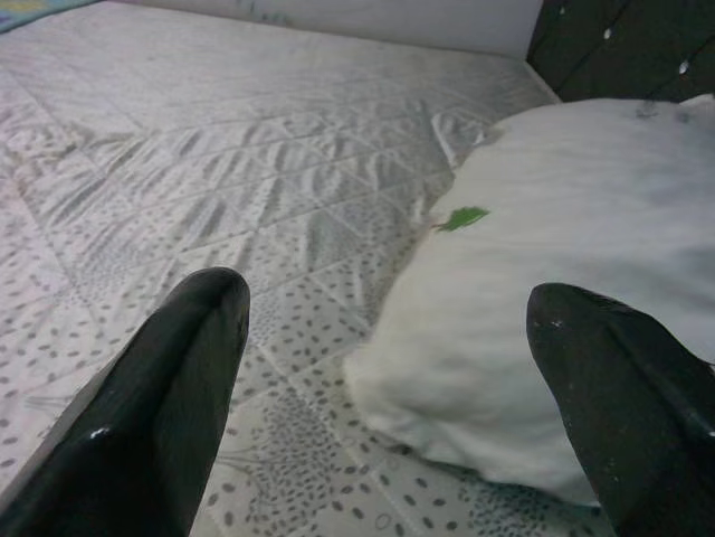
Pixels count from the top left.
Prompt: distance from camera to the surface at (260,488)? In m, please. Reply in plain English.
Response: The range from the camera to the surface at (260,488) is 0.300 metres.

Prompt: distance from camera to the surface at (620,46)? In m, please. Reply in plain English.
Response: The range from the camera to the surface at (620,46) is 0.811 metres.

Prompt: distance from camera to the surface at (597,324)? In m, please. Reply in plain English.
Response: The range from the camera to the surface at (597,324) is 0.078 metres.

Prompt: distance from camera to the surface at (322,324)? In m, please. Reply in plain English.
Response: The range from the camera to the surface at (322,324) is 0.420 metres.

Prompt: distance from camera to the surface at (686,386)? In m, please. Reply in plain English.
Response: The range from the camera to the surface at (686,386) is 0.062 metres.

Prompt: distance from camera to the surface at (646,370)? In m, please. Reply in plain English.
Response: The range from the camera to the surface at (646,370) is 0.066 metres.

